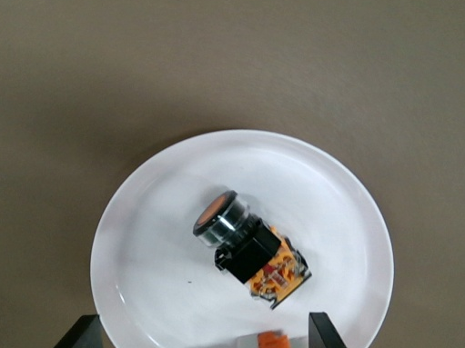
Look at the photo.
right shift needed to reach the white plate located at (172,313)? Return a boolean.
false
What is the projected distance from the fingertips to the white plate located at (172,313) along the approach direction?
7.1 cm
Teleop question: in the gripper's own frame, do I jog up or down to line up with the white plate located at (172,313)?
down
